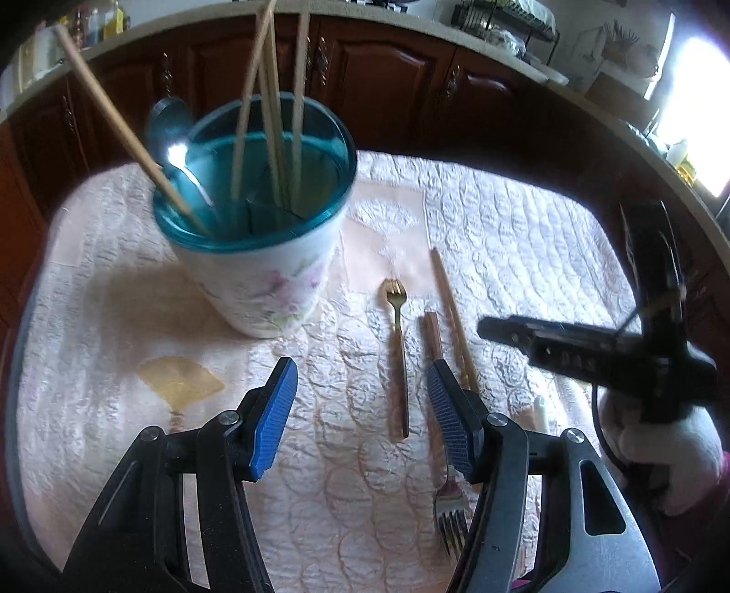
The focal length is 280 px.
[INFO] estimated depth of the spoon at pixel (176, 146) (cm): 11.9
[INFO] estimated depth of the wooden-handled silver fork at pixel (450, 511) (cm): 15.1
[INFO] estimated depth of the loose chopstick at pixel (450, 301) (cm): 25.8
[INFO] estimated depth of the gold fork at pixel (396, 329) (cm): 23.0
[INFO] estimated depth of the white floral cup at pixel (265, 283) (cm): 13.8
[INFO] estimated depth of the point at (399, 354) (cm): 21.9
